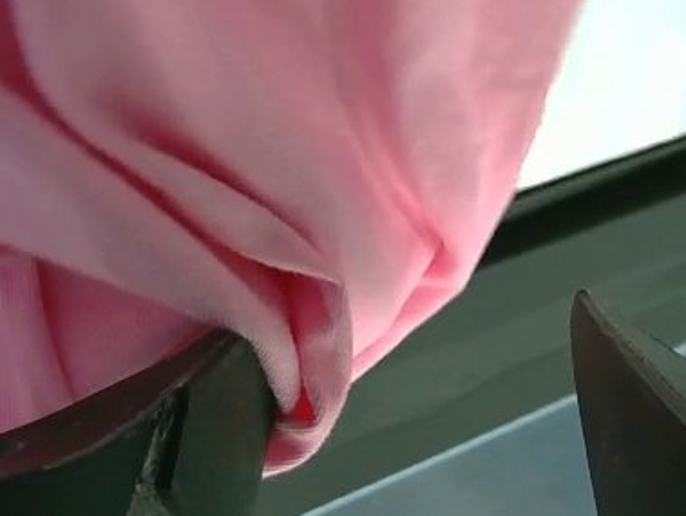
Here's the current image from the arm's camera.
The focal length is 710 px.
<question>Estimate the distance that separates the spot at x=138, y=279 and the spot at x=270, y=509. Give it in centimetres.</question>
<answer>17 centimetres</answer>
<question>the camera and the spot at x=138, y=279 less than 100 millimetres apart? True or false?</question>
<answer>false</answer>
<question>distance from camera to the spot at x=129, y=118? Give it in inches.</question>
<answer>5 inches</answer>
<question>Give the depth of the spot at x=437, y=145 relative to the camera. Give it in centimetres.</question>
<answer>15 centimetres</answer>
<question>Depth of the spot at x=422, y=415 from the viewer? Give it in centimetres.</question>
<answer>27 centimetres</answer>
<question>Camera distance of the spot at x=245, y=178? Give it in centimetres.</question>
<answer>14 centimetres</answer>
